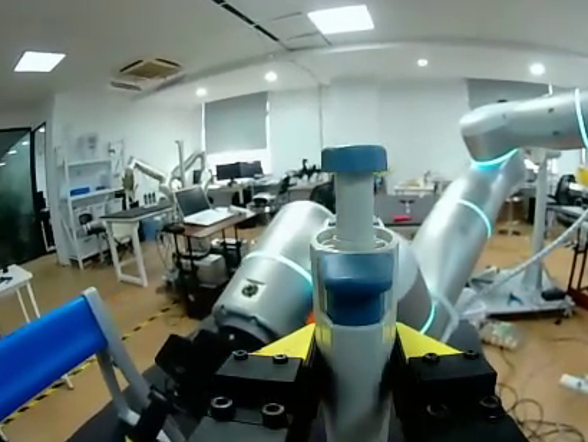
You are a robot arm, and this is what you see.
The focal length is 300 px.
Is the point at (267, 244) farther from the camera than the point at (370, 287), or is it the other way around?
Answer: point at (267, 244)
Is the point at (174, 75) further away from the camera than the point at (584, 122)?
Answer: yes
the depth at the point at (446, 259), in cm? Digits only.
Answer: 34.3
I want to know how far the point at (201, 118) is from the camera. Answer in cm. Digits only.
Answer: 642.5
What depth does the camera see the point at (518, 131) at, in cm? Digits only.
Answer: 37.3
